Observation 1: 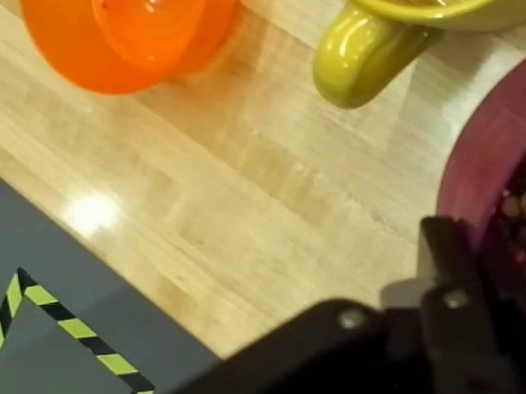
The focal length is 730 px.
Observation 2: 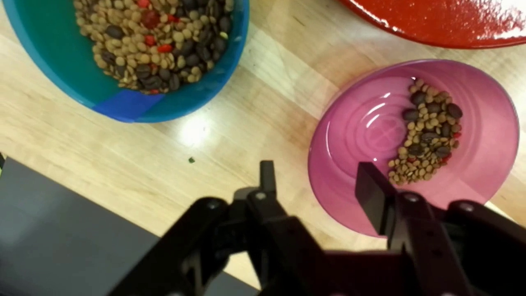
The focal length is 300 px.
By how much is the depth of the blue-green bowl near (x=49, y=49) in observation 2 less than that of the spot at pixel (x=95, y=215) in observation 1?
28.8 centimetres

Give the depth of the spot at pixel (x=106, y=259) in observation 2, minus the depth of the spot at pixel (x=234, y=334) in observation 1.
125.5 centimetres

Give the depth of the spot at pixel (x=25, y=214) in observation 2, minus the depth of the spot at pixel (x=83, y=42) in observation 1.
115.3 centimetres

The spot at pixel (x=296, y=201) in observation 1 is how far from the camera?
38.2 centimetres

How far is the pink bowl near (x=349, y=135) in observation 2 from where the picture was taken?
22.3 centimetres

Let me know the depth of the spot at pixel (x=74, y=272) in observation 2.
172.6 centimetres

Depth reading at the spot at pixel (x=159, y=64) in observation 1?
38.5 centimetres

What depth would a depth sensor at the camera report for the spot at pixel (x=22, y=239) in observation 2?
163.6 centimetres

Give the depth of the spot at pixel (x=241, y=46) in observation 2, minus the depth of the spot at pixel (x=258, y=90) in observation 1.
-23.3 centimetres

